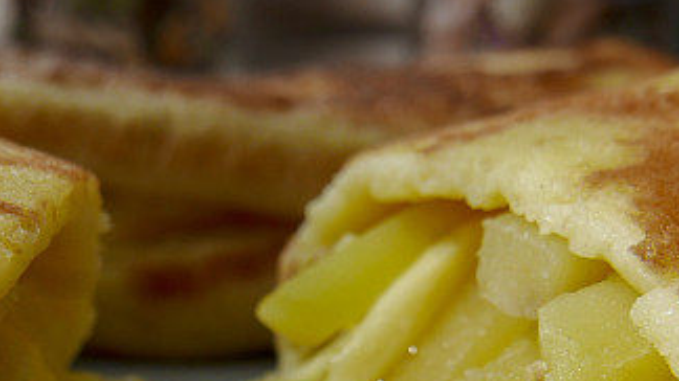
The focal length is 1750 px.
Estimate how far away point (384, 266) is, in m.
0.185
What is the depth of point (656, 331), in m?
0.150
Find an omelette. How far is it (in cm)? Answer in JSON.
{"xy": [198, 151], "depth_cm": 24.1}
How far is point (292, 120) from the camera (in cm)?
24.6
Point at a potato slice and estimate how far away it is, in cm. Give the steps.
Location: (355, 275)
Opposite edges: (273, 331), (462, 206)
Span in pixels = √((462 - 273)² + (331 - 206)²) = 227 px
Physical span ≈ 2.4 cm
Distance from the camera = focal length · physical span / span in pixels = 1750 · 2.4 / 227 = 18.5 cm
